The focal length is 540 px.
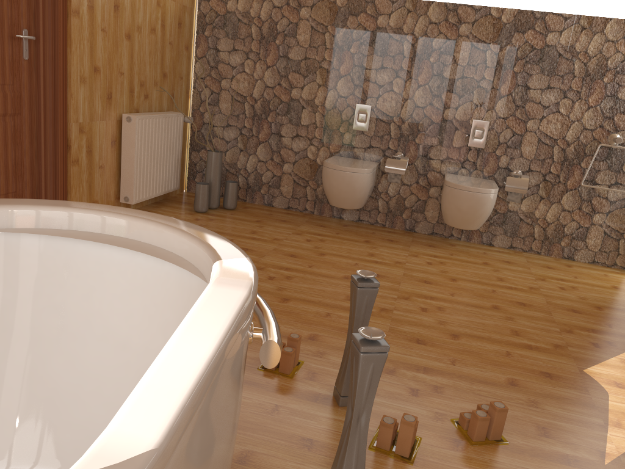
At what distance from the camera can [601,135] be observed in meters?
3.83

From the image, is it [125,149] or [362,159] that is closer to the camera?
[125,149]

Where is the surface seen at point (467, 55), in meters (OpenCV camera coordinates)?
(1.12, -1.29, 3.91)

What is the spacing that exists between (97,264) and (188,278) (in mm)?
285

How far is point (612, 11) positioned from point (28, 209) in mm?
3844

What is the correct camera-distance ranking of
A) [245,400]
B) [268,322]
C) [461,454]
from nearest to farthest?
[268,322], [461,454], [245,400]

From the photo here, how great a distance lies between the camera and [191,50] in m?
4.39

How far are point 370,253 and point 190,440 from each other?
9.56 ft

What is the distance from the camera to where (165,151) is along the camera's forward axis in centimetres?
400

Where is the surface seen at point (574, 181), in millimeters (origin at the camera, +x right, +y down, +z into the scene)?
(1905, -385, 3942)

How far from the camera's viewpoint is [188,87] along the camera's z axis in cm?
444

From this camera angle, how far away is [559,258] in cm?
409

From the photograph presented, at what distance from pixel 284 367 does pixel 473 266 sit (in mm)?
2032

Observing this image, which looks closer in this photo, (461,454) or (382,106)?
(461,454)

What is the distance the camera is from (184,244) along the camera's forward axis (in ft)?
4.05

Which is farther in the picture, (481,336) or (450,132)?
(450,132)

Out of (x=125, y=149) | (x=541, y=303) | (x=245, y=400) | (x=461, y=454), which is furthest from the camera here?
(x=125, y=149)

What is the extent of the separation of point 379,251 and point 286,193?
3.71ft

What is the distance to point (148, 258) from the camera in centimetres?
130

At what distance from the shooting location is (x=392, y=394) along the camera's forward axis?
1.98 m

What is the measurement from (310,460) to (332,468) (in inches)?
4.8

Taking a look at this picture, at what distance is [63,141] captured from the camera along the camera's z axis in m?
3.13

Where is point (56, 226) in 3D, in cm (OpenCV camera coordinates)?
(-62, -2, 132)
